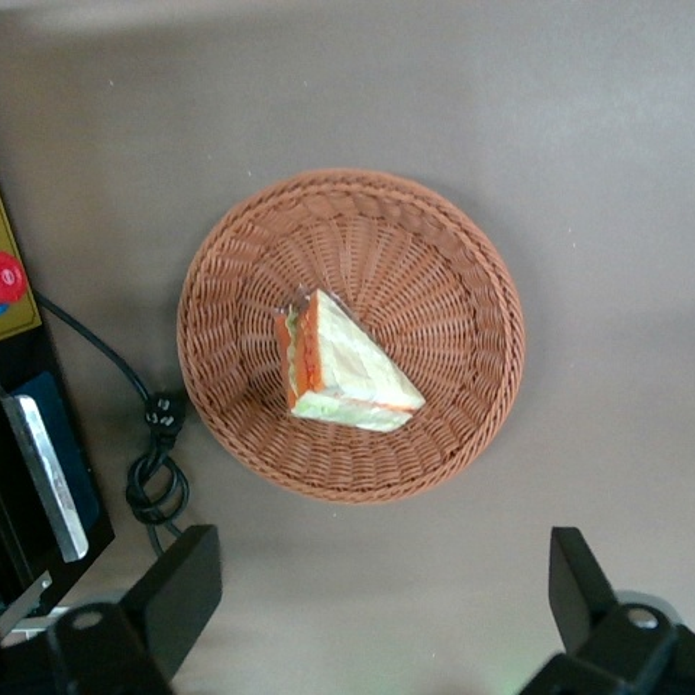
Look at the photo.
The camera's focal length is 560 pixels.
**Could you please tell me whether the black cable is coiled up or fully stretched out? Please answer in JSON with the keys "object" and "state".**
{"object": "black cable", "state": "partly coiled up"}

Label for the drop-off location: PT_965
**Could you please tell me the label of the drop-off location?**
The drop-off location is labelled PT_965.

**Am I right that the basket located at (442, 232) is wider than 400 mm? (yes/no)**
no

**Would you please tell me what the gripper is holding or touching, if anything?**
The gripper isn't holding or touching anything that can be seen.

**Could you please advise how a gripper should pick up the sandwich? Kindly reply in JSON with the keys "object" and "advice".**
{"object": "sandwich", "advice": "Grip it gently by opposite sides with light force, so the soft bread is not crushed and the filling stays in place."}

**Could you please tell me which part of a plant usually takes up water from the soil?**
The roots

